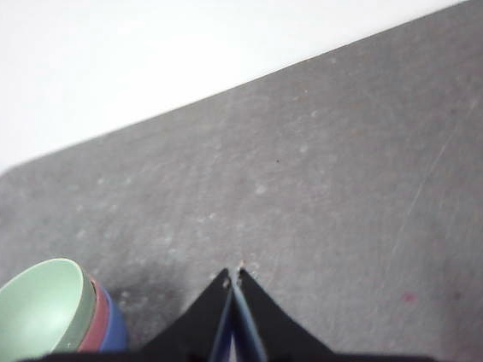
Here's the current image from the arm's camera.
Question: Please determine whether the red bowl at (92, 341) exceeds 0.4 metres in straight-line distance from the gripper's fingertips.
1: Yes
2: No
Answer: 2: No

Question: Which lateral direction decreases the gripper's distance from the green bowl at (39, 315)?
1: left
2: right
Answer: 1: left

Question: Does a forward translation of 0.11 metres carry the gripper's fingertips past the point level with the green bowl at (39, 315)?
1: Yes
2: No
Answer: 2: No

